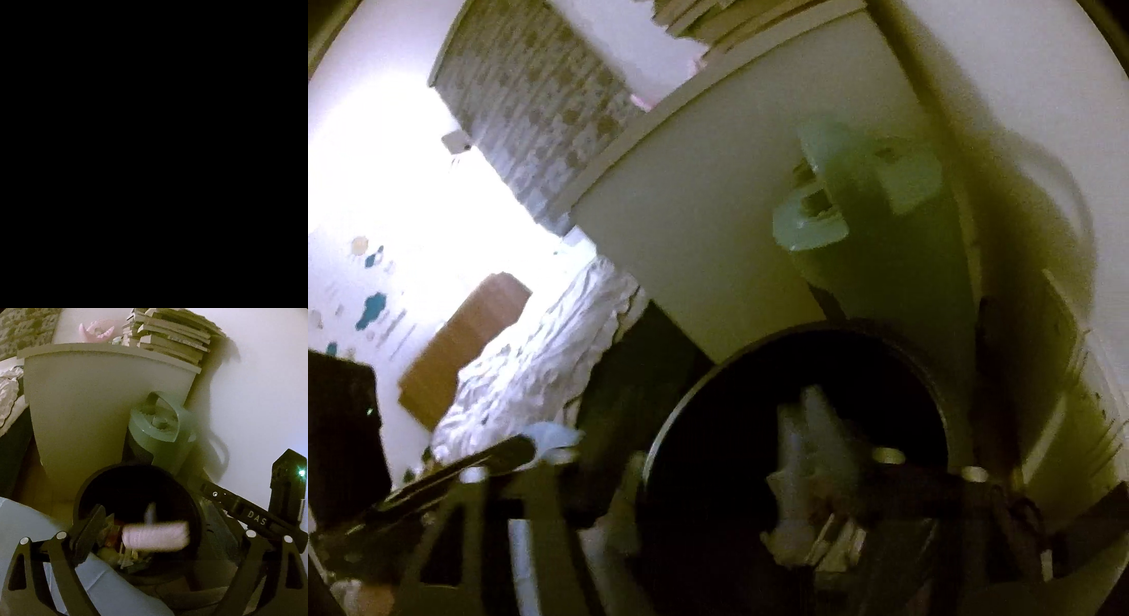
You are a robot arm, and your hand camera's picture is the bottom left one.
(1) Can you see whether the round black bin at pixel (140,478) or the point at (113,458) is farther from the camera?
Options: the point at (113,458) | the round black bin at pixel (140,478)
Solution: the point at (113,458)
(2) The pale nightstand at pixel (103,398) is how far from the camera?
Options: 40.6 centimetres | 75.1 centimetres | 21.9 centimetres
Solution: 40.6 centimetres
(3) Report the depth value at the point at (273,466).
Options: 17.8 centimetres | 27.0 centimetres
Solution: 17.8 centimetres
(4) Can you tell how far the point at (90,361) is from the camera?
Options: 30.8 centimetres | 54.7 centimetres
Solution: 30.8 centimetres
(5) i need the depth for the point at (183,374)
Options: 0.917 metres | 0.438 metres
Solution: 0.438 metres
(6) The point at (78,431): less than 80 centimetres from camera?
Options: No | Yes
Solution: Yes
